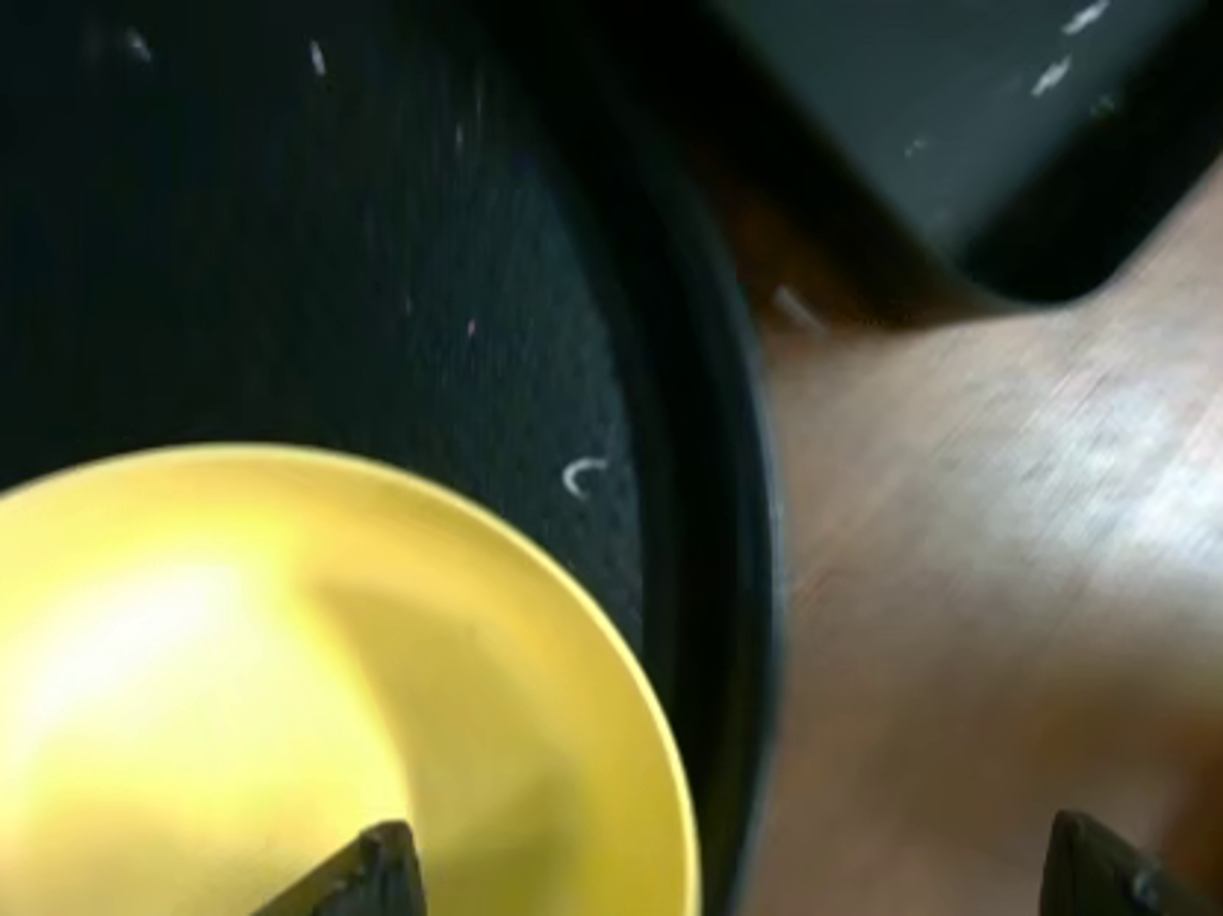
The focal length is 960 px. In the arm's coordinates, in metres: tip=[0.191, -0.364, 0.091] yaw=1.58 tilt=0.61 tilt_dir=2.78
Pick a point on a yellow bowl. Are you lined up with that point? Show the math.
Yellow bowl: at (222, 652)
Spot straight below the gripper: (642, 784)
Gap right in the picture: about -0.067 m
Gap up in the picture: about 0.020 m
Picture right, in the arm's axes = (cos(yaw), sin(yaw)) = (cos(1.58), sin(1.58)) = (-0.009, 1.000)
Picture up, in the arm's axes = (-sin(yaw), cos(yaw)) = (-1.000, -0.009)
Move = gap right * picture right + gap up * picture up = -0.067 * (-0.009, 1.000) + 0.020 * (-1.000, -0.009) = (-0.019, -0.067) m
Target = tip + move = (0.191, -0.364) + (-0.019, -0.067) = (0.172, -0.431) m
Length of the move = sqrt((-0.019)^2 + (-0.067)^2) = 0.070 m
Lined up (within 0.02 m)? 0.070 >= 0.02, so no
